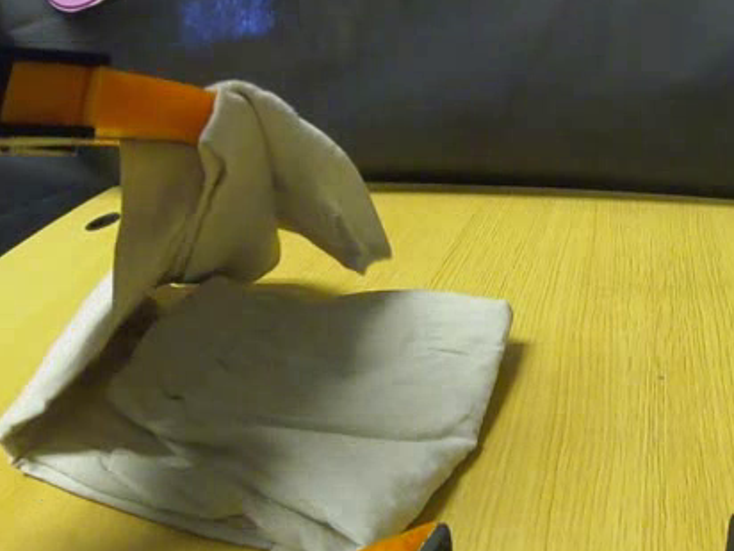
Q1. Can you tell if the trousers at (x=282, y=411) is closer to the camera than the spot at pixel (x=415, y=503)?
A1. No

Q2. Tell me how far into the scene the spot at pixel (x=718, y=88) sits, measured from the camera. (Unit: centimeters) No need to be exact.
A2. 47 cm

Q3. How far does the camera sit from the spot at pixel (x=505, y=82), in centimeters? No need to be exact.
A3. 58 cm

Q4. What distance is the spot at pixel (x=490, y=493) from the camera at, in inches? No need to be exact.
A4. 11 in

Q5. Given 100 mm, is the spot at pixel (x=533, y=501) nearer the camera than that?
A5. No

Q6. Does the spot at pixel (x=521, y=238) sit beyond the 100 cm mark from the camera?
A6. No

